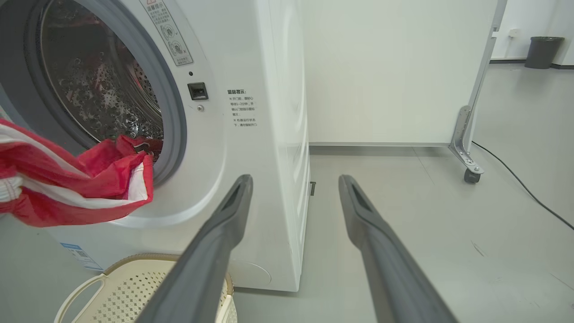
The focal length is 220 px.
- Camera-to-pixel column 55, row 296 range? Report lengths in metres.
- About 0.500 m from the camera.
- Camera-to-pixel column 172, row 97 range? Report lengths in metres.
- About 0.265 m from the camera.
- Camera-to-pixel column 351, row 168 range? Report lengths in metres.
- About 0.861 m from the camera.
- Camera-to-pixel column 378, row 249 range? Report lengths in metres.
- About 0.068 m from the camera.
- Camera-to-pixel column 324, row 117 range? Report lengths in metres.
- About 0.847 m from the camera.
